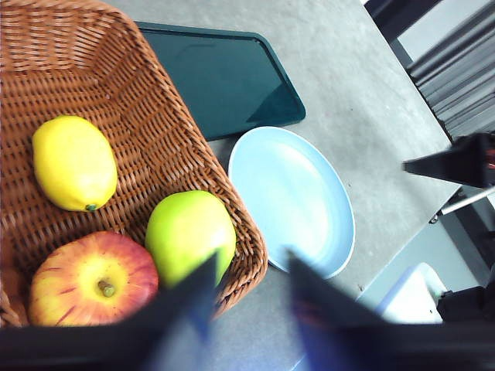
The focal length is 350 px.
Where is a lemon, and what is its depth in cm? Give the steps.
Position in the image: (73, 161)
Opposite edges: (71, 116), (78, 210)
Size in pixels = √((78 − 71)² + (210 − 116)²) = 94 px
True size ≈ 7.1 cm
Depth = focal length × true size ÷ size in pixels = 350 × 7.1 ÷ 94 = 26.4 cm
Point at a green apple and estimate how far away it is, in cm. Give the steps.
Position in the image: (190, 236)
Opposite edges: (145, 239), (236, 237)
Size in pixels = √((236 − 145)² + (239 − 237)²) = 91 px
True size ≈ 6.9 cm
Depth = focal length × true size ÷ size in pixels = 350 × 6.9 ÷ 91 = 26.5 cm
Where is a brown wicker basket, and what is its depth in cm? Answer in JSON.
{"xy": [177, 147], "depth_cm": 32.7}
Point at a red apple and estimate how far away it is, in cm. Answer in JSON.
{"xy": [93, 279], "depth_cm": 20.9}
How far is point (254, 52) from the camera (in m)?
0.541
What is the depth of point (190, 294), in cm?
10.3
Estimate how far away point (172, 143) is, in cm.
33.0
